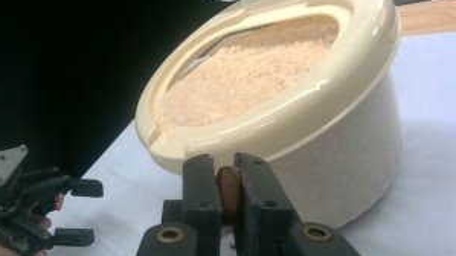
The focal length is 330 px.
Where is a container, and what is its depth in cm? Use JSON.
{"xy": [327, 125], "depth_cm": 17.8}
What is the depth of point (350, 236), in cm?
26.6
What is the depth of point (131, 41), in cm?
128.6
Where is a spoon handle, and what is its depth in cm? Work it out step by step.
Location: (229, 194)
Edges: (229, 166), (229, 221)
Apparent size = 221 - 166 = 55 px
Physical size: about 1.7 cm
Distance = focal length * physical size / apparent size = 330 * 1.7 / 55 = 10.2 cm
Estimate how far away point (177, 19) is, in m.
1.377
